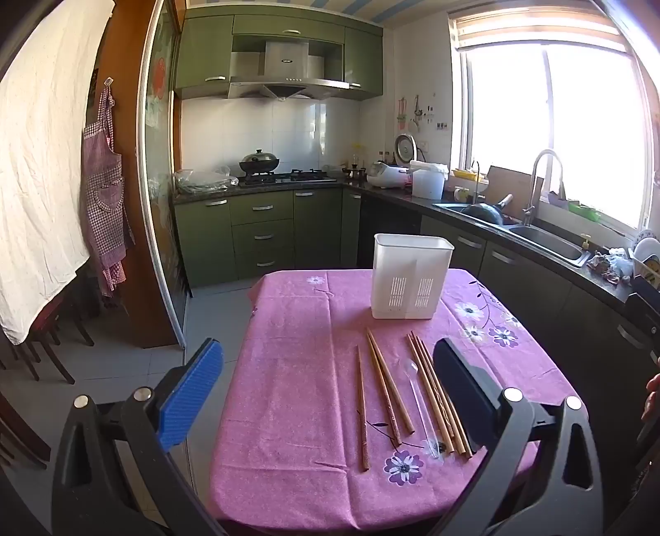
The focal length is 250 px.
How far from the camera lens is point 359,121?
7.432 ft

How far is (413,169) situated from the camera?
137.8 centimetres

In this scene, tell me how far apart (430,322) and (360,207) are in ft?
4.525

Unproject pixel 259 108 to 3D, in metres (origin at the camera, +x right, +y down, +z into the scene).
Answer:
(-0.601, -1.451, 1.867)

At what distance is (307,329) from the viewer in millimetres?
467

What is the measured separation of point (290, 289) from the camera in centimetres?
59.4

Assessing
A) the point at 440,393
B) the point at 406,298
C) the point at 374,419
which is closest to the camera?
the point at 374,419

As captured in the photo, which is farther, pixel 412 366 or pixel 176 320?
pixel 176 320

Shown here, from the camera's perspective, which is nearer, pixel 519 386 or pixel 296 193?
pixel 519 386

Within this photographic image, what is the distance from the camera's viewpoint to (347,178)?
2.113 meters

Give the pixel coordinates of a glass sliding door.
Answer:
(159, 173)

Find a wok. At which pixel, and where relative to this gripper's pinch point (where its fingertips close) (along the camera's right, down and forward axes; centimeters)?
(260, 163), offset (-50.4, -84.2, 161.4)

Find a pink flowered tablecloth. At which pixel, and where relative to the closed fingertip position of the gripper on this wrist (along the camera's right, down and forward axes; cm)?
(297,379), offset (-4.4, 12.8, 22.6)

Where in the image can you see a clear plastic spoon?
(419, 402)

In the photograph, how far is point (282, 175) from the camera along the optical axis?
2.011 m

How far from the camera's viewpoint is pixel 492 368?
35.2cm

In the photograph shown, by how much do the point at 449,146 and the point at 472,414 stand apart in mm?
1907

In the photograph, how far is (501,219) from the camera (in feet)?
3.370

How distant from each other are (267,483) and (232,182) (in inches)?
73.36

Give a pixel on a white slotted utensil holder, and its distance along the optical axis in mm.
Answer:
[411,282], 450 mm

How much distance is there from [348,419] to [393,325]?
229 mm

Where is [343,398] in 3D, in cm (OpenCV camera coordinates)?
(2.3, 17.9, 32.4)
